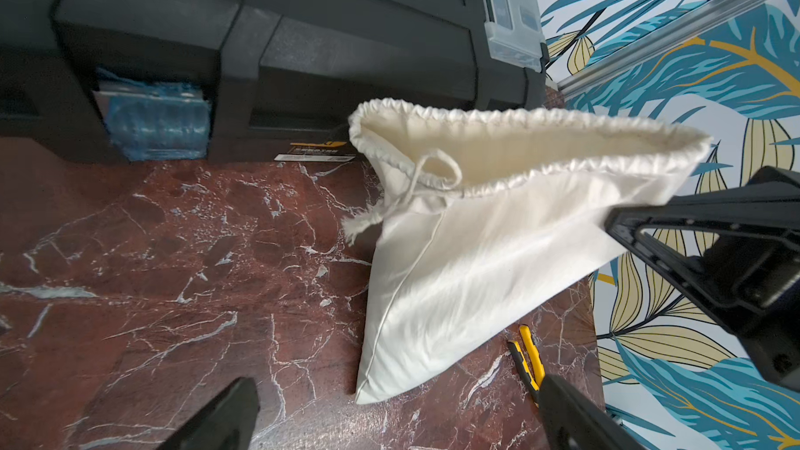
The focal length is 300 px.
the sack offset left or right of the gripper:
Right 0.091 m
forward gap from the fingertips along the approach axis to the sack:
0.094 m
